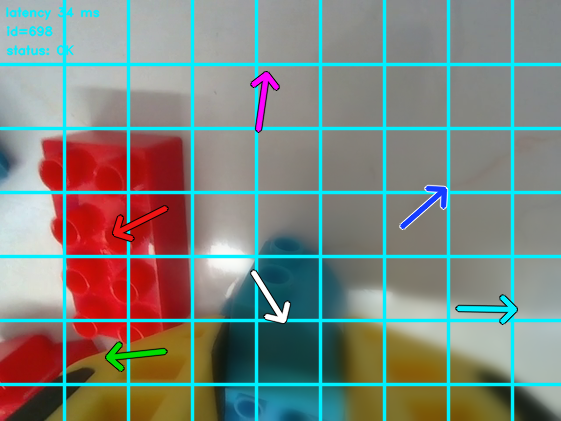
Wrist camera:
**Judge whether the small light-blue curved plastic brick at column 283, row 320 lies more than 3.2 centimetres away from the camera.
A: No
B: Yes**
B

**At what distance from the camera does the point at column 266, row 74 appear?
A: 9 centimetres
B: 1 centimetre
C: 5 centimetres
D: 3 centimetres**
A

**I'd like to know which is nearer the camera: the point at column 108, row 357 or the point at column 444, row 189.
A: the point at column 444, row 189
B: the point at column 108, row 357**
B

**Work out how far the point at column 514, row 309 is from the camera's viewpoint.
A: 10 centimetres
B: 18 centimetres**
A

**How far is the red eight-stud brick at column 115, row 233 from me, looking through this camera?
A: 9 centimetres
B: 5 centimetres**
A

